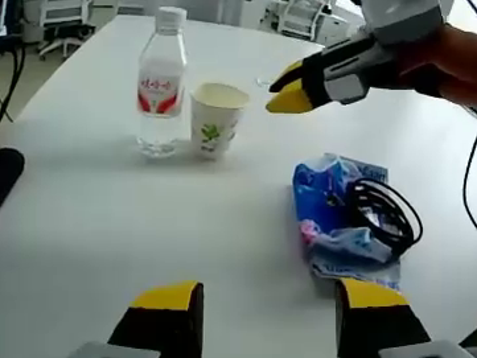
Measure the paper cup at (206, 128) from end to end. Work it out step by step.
Real size ≈ 9.4 cm
Edge pixels: (197, 153), (225, 84)
Size in pixels = √((225 − 197)² + (153 − 84)²) = 74 px
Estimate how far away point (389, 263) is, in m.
0.275
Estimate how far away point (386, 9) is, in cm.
17.7
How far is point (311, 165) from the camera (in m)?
0.394
